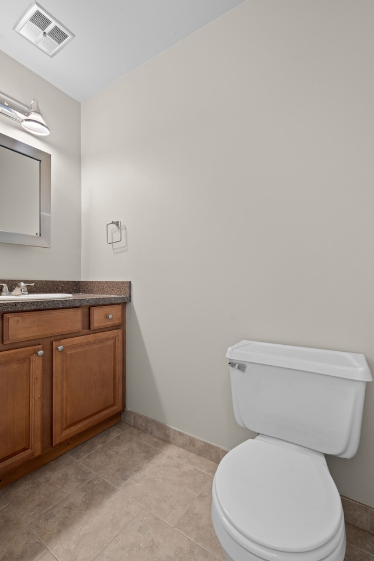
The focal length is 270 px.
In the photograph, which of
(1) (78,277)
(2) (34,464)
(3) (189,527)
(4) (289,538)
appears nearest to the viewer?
(4) (289,538)

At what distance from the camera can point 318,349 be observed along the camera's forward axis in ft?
3.94

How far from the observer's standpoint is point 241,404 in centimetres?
120

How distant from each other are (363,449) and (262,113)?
1629 mm

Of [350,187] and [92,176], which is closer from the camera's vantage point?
[350,187]

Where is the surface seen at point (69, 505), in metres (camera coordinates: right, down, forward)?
(-0.54, 1.03, 1.25)

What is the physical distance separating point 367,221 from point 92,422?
6.07 feet

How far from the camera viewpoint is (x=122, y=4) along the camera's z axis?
147 centimetres

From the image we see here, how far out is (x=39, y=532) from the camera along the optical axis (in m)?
1.11

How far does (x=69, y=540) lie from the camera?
3.55 feet

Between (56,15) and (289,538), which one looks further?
(56,15)

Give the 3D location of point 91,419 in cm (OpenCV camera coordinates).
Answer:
(-60, 87, 170)

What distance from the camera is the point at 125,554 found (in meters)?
1.02

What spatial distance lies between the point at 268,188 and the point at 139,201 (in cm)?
90

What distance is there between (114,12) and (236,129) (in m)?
0.95

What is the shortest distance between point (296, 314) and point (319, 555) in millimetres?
845

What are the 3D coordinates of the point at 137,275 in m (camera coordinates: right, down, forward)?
(-0.34, -0.03, 1.90)

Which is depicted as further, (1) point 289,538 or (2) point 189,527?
(2) point 189,527

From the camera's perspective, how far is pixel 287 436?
3.58ft

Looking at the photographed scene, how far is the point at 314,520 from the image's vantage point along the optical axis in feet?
2.32

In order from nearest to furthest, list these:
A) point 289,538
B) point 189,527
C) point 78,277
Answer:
point 289,538, point 189,527, point 78,277

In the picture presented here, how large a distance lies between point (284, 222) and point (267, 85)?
716 millimetres

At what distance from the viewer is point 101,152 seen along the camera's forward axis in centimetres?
212
